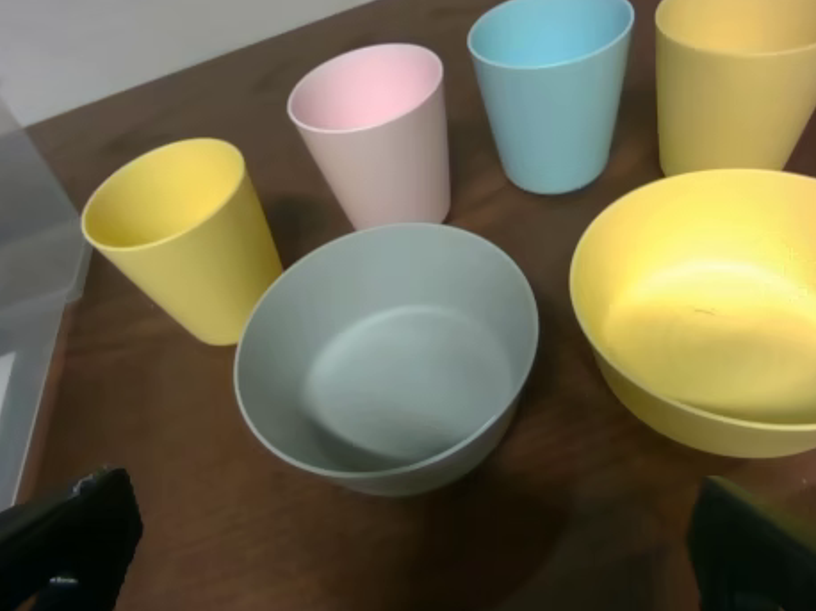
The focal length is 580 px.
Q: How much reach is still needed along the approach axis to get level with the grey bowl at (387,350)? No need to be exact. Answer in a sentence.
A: That'd be 17 centimetres.
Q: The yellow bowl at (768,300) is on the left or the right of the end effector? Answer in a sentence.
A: I'd say right.
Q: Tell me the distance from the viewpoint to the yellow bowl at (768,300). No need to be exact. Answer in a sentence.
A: I'd estimate 24 centimetres.
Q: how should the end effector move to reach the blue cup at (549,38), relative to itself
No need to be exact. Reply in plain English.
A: 7 centimetres right, 8 centimetres up and 26 centimetres forward, relative to the hand.
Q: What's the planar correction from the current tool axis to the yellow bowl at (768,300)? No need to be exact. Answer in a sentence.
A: Aligning the claw with the yellow bowl at (768,300) in the gripper's frame takes 15 centimetres right and 3 centimetres down.
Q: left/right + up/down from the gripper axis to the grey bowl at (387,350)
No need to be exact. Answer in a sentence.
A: The in-plane displacement from the gripper axis to the grey bowl at (387,350) amounts to 1 centimetre left and 6 centimetres down.
